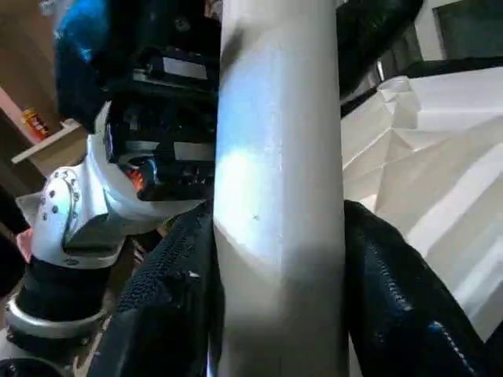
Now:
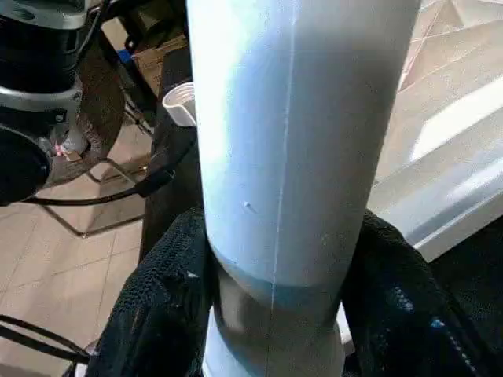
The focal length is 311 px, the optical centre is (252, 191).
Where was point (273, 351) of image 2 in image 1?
out of view
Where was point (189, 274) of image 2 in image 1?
on the gripper
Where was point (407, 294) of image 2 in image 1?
on the gripper
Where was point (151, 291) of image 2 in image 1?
on the gripper
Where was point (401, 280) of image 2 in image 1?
on the gripper
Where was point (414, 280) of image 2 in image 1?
on the gripper
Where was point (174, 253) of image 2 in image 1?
on the gripper
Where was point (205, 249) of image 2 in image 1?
on the gripper
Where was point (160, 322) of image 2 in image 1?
on the gripper
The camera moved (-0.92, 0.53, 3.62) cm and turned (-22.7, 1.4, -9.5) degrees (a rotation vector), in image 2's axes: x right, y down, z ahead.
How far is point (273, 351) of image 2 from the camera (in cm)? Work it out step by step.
In image 1: out of view, so can't triangulate
Depth ≈ 8.4 cm
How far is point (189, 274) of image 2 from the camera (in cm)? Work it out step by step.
In image 1: it moves with the camera, so can't triangulate
Depth ≈ 7.0 cm
